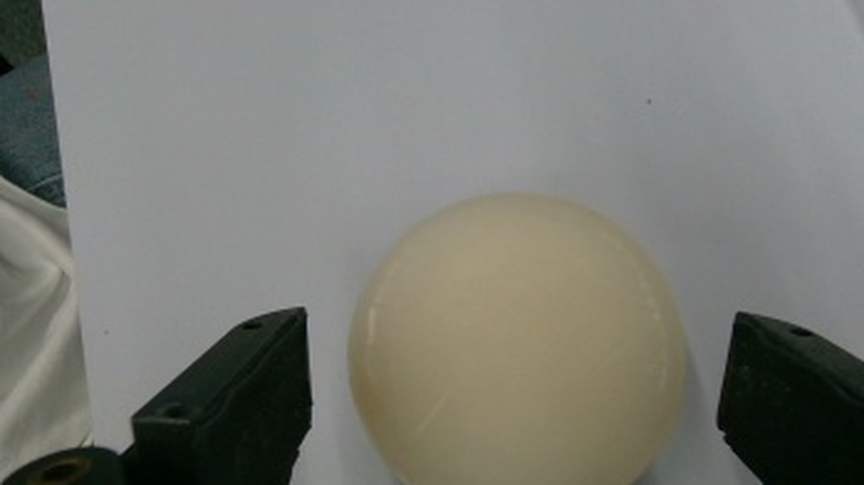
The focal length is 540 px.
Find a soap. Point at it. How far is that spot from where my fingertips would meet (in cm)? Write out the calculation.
Where the fingertips would meet: pixel (504, 338), depth ~ 11.2 cm
Soap: pixel (516, 357), depth ~ 9.5 cm
Forward = object depth - fingertip depth = 9.5 - 11.2 = -1.7 cm
Right of the fingertips ~ 0.1 cm
Down from the fingertips ~ 0.2 cm
Total distance = sqrt(forward**2 + right**2 + down**2) = sqrt((-1.7)**2 + 0.1**2 + 0.2**2) = 1.7 cm
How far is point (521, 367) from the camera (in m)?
0.09
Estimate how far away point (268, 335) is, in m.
0.08
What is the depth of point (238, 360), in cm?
7.7
